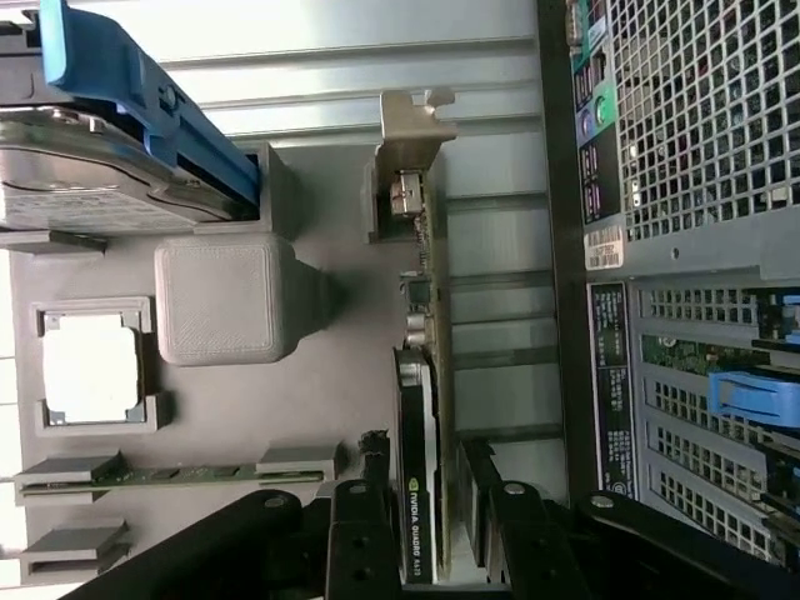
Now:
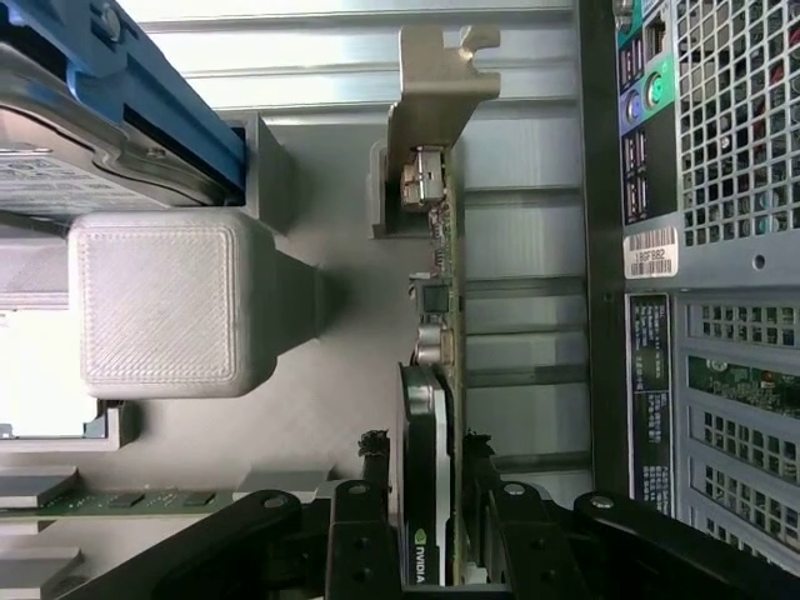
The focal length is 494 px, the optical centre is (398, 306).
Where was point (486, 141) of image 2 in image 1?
[465, 155]
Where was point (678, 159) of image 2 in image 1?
[619, 169]
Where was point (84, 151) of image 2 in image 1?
[142, 186]
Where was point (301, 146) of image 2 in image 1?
[304, 166]
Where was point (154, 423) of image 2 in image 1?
[185, 408]
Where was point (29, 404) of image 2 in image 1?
[79, 394]
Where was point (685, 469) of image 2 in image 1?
[643, 432]
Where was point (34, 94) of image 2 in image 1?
[119, 152]
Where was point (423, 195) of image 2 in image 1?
[406, 209]
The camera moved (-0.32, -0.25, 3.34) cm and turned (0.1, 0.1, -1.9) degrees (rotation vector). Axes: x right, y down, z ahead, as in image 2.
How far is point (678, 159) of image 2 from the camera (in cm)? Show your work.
In image 1: (619, 169)
Lens distortion: small
Without the rotation = (619, 169) rotated by (-0.1, -0.1, 1.9) degrees = (622, 177)
Disparity in x = 622 - 678 = -56 px
Pixels from centre = 622 - 398 = 224 px
Depth = (focal length * move right - pixels from centre * move ahead) / disparity = (494 * (-0.32) - 224 * 3.34) / (-56) = (-158.08 - 748.16) / (-56) = -906.24 / (-56) = 16.2 cm
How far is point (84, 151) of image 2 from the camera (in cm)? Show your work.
In image 1: (142, 186)
Lens distortion: small
Without the rotation = (142, 186) rotated by (-0.1, -0.1, 1.9) degrees = (145, 178)
Disparity in x = 145 - 84 = 61 px
Pixels from centre = 145 - 398 = -253 px
Depth = (focal length * move right - pixels from centre * move ahead) / disparity = (494 * (-0.32) - (-253) * 3.34) / 61 = (-158.08 - (-845.02)) / 61 = 686.94 / 61 = 11.3 cm
